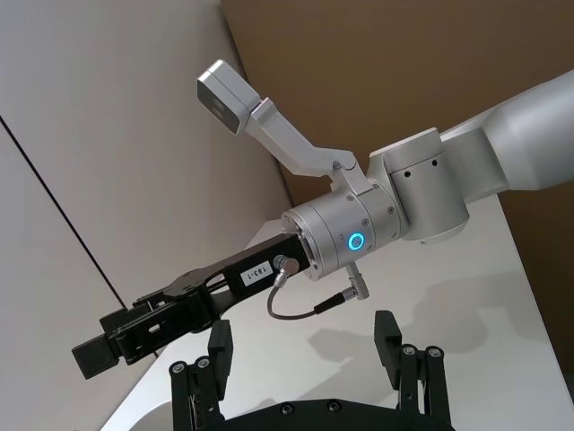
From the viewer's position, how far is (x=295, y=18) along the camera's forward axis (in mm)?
744

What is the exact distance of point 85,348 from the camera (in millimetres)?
188

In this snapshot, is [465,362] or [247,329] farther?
[247,329]

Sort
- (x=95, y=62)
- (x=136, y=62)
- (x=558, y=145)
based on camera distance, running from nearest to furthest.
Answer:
(x=558, y=145)
(x=95, y=62)
(x=136, y=62)

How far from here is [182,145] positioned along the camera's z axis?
66.8cm

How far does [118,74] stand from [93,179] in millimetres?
185

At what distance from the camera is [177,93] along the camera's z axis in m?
0.675

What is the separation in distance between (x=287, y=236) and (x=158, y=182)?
0.410 meters

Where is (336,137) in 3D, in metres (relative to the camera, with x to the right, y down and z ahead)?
(0.116, -0.175, 0.850)

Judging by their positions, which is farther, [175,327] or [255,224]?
[255,224]

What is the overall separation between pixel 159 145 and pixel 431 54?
1.788 ft

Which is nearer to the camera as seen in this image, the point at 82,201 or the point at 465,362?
the point at 465,362

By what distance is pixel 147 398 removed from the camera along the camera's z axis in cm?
47.3

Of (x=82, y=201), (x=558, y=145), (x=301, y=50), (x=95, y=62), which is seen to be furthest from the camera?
(x=301, y=50)

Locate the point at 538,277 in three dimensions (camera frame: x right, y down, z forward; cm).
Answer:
(57.8, 15.3, 80.9)

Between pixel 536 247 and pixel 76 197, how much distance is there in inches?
35.19

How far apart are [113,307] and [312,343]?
0.282m

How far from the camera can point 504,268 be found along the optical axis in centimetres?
48.7

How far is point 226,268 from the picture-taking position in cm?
23.6

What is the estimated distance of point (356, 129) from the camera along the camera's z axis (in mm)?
821

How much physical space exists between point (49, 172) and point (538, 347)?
601 mm

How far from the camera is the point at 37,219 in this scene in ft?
1.385

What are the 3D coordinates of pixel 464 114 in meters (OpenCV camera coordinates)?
(0.360, -0.197, 0.720)
